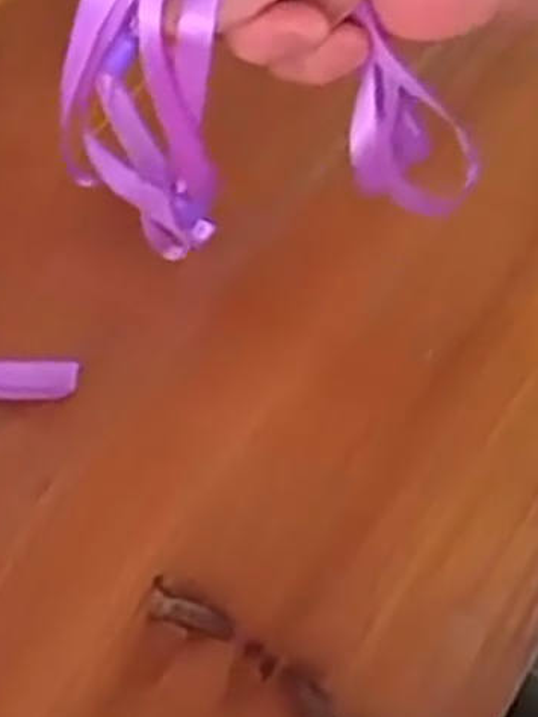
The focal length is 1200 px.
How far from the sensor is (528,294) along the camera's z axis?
1.476 ft

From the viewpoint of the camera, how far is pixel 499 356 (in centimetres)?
43.8

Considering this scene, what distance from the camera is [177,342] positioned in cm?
41.9

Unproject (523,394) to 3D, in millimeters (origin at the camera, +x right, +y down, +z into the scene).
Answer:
(87, 11, 430)

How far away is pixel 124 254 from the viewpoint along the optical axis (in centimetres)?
42.8

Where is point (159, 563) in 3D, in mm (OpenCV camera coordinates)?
(-34, 61, 372)

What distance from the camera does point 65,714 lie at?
346 mm

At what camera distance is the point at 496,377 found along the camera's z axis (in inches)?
17.06

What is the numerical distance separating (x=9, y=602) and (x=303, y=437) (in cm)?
11.0

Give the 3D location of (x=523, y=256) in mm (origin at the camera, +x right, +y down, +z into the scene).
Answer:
(95, -39, 457)

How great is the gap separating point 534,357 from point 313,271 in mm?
83

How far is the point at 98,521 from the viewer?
0.374 meters

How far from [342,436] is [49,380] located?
0.099m

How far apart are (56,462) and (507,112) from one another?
22.7 cm

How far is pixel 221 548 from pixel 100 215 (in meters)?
0.127

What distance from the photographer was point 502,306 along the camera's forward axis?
0.447 metres

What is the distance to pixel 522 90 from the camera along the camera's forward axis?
47.8 centimetres

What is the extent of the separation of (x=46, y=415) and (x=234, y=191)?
0.109 m
